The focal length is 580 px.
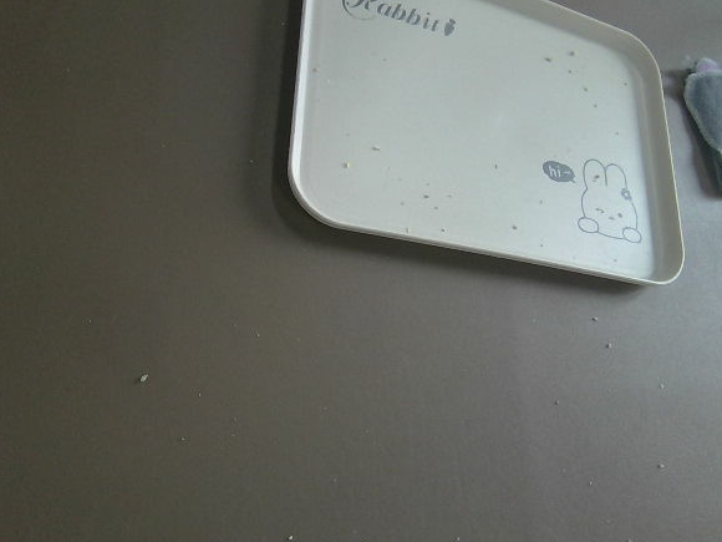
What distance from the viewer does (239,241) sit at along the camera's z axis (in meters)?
0.322

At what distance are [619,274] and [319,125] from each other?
0.231 meters

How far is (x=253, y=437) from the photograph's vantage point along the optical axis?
0.971ft

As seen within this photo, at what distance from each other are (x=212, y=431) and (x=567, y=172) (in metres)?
0.307

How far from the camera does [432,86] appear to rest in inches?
15.86

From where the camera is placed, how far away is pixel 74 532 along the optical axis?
0.840ft

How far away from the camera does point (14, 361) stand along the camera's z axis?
10.48 inches

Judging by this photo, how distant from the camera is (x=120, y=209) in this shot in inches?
11.93

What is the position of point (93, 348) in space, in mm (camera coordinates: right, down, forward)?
(-130, 37, 280)

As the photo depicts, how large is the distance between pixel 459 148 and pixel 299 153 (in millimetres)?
116

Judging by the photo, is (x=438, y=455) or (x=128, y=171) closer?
(x=128, y=171)

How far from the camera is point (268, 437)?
29.9 cm

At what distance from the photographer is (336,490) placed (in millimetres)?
304

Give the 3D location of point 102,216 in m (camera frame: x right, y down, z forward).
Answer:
(-0.133, -0.028, 0.299)

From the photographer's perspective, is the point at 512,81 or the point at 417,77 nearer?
the point at 417,77

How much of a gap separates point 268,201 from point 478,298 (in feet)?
0.478

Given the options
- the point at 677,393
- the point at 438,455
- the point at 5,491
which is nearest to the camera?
the point at 5,491

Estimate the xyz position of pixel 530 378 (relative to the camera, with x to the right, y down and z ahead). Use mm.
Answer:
(109, 68, 369)

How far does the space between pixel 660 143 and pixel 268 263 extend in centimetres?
34.6

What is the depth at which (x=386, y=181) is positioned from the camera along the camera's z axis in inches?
14.47

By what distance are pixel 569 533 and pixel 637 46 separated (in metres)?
0.391

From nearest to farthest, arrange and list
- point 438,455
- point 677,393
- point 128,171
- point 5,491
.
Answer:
point 5,491 → point 128,171 → point 438,455 → point 677,393

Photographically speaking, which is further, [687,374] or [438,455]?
[687,374]
